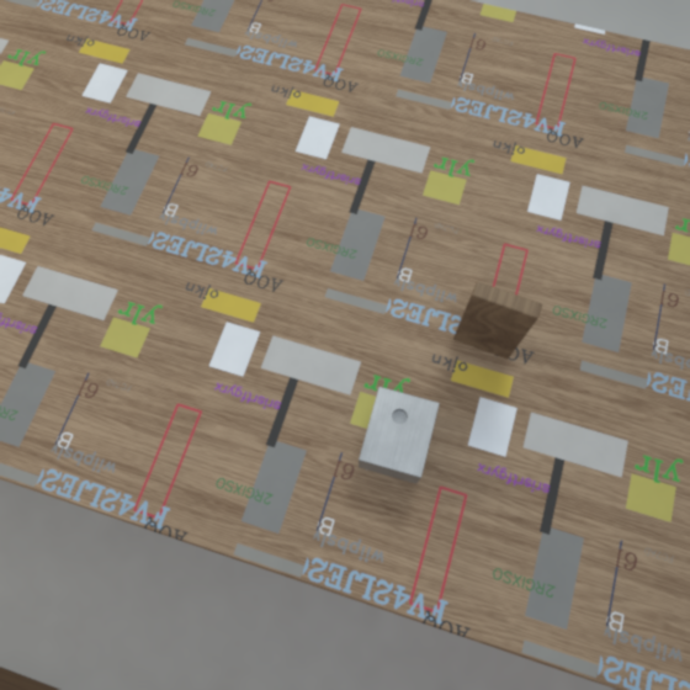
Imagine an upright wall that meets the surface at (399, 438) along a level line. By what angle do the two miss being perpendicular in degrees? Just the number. 0
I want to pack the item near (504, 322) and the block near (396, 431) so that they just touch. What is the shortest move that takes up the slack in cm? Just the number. 8.0
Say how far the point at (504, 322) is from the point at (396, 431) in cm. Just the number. 13.8
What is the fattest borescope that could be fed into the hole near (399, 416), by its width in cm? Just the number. 1.4
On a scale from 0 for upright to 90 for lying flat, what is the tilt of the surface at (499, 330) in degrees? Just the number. 0
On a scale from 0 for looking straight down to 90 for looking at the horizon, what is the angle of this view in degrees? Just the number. 19
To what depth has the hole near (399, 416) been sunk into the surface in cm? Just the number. 0.7
